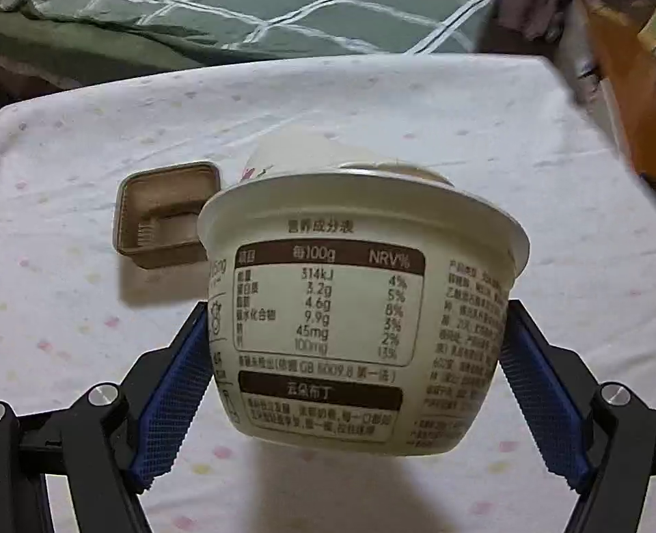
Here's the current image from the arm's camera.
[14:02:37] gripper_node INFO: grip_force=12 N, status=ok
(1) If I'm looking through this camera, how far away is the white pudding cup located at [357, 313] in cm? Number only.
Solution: 7.7
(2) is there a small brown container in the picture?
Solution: yes, there is
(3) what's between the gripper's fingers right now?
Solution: a white cup with chinese text
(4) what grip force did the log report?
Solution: 12 N
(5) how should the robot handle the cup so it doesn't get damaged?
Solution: keep it upright and squeeze gently so the thin sides don't buckle.
